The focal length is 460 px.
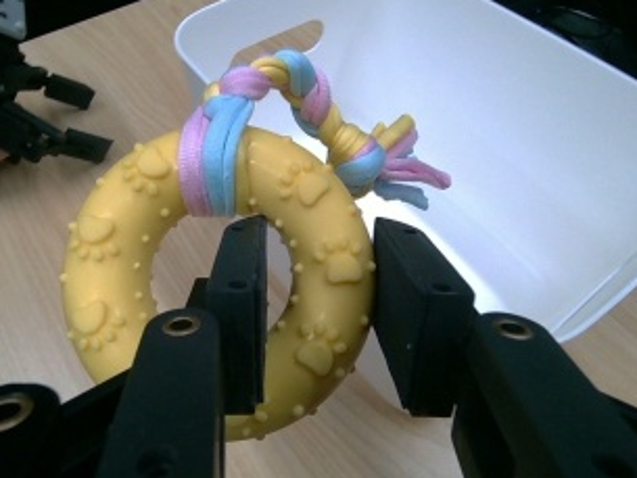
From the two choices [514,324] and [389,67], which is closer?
[514,324]

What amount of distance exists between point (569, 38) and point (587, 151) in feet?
5.520

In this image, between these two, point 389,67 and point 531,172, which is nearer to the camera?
point 531,172

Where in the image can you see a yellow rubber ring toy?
(155, 293)

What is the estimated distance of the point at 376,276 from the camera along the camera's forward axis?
9.7 cm

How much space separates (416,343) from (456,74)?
297 millimetres

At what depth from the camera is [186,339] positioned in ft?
0.212

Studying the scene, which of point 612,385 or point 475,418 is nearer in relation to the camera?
point 475,418

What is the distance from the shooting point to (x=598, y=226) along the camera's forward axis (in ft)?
0.971

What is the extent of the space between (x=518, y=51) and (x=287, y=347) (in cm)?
27.1

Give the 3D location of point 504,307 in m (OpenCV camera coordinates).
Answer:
(0.130, 0.049, 0.330)

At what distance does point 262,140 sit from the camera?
96mm

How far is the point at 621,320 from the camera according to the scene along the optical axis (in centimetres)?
33.9

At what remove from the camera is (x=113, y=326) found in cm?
8.9

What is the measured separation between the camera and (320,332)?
91 mm

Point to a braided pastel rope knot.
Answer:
[316,105]

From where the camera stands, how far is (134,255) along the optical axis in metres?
0.093

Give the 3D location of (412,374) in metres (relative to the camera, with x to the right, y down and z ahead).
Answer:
(0.016, 0.023, 0.079)

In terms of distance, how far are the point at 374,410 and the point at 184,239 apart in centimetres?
18.7
